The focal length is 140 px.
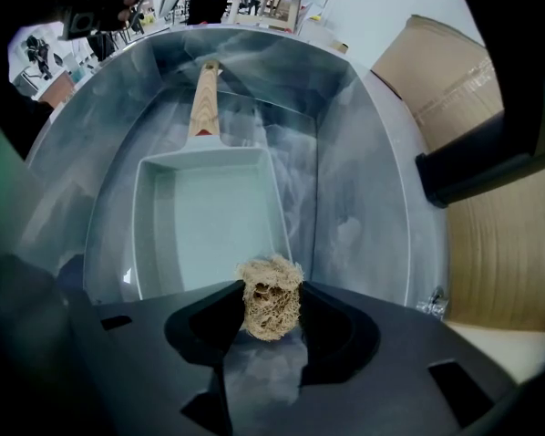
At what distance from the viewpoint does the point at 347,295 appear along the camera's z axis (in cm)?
6.2

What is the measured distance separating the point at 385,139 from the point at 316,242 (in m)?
0.14

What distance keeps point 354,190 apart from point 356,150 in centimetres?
4.6

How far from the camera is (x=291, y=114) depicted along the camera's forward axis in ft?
0.78

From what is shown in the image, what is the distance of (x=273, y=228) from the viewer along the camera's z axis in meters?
0.17

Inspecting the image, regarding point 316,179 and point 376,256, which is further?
point 316,179

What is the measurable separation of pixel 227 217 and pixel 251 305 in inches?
4.31

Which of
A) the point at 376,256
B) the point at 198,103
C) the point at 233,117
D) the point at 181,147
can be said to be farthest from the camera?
the point at 233,117

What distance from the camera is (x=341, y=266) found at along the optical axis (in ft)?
0.41

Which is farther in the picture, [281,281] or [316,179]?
[316,179]

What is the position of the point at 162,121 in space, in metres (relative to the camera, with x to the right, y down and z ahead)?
(-0.187, -0.162, 0.166)

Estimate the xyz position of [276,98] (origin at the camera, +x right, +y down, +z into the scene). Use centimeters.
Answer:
(0.7, -23.5, 22.0)

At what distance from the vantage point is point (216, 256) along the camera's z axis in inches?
6.14

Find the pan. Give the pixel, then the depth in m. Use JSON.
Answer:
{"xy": [214, 224], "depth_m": 0.162}

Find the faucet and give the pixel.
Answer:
(492,157)

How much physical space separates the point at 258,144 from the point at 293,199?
0.344 ft

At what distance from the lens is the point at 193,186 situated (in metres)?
0.16

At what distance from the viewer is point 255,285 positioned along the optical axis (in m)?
0.09

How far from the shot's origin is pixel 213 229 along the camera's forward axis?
161 millimetres

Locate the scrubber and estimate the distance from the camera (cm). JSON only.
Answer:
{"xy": [272, 302], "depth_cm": 9.1}
